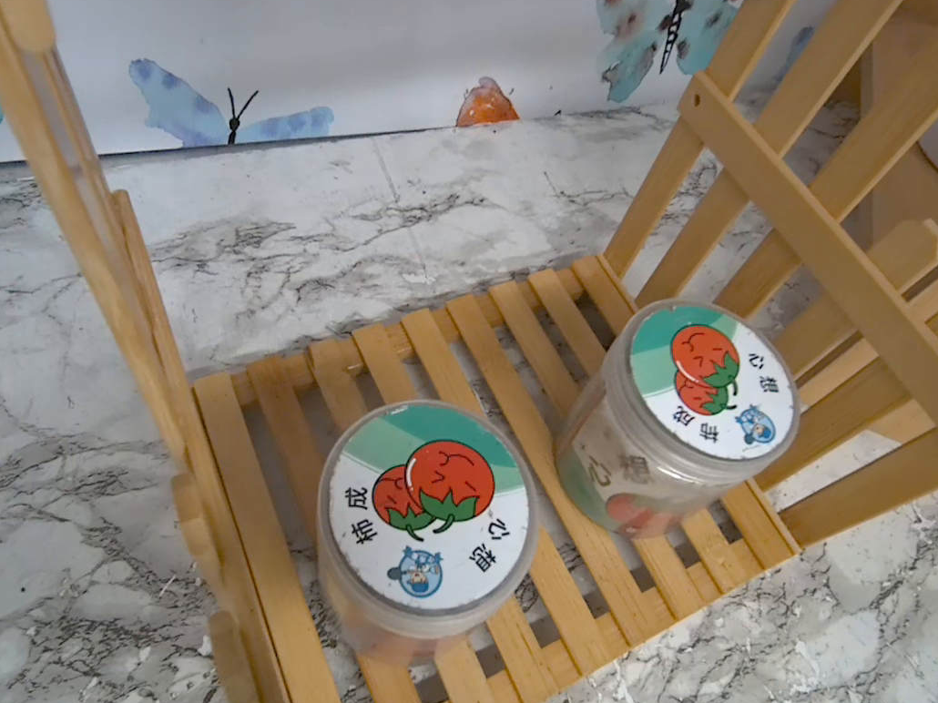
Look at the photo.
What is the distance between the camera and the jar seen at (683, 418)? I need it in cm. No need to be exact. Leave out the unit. 26
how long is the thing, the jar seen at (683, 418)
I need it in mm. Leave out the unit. 111
